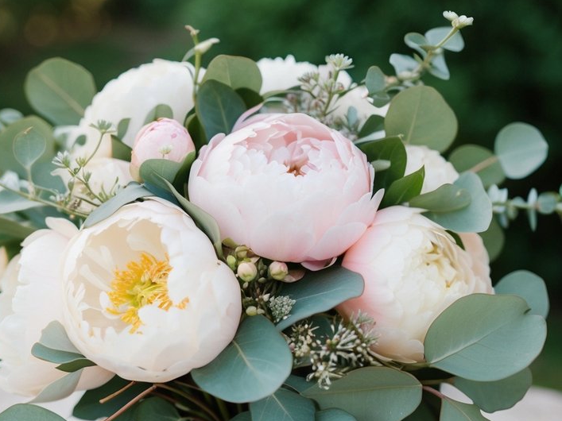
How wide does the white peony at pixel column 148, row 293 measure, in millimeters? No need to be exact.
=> Roughly 97 millimeters
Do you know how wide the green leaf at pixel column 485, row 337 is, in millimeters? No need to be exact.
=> Roughly 47 millimeters
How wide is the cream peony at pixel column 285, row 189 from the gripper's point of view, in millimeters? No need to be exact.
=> Roughly 102 millimeters
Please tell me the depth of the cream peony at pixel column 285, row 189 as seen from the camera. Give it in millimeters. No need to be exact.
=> Roughly 704 millimeters
